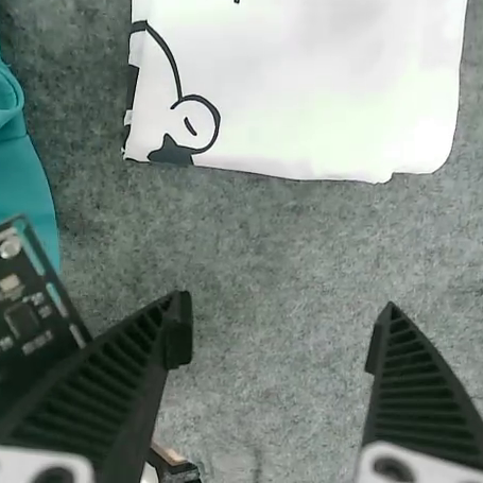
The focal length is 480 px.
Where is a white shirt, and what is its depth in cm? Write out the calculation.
Position in the image: (299, 69)
Opposite edges: (130, 65), (458, 80)
Size in the image = √((458 − 130)² + (80 − 65)²) = 328 px
Real size ≈ 15.7 cm
Depth = focal length × real size ÷ size in the image = 480 × 15.7 ÷ 328 = 23.0 cm
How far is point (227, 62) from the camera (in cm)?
22.5
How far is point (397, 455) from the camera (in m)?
0.073
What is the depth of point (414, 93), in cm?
22.9
